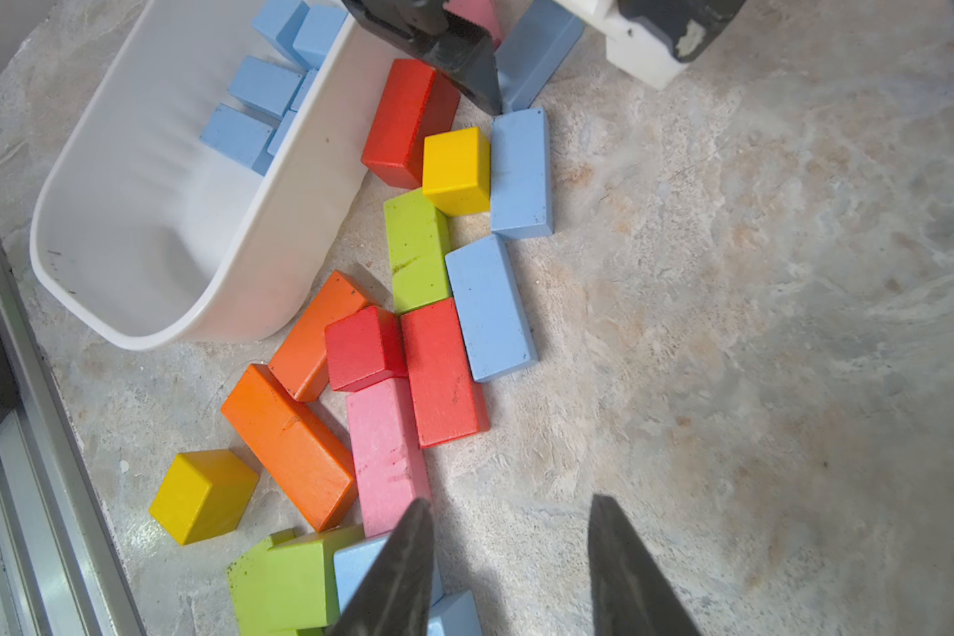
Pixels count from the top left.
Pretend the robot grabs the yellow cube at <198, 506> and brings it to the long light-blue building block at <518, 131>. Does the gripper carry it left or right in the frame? right
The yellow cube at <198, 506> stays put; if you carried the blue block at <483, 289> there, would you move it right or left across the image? left
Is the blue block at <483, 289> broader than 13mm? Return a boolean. true
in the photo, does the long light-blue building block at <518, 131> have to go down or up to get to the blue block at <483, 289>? down
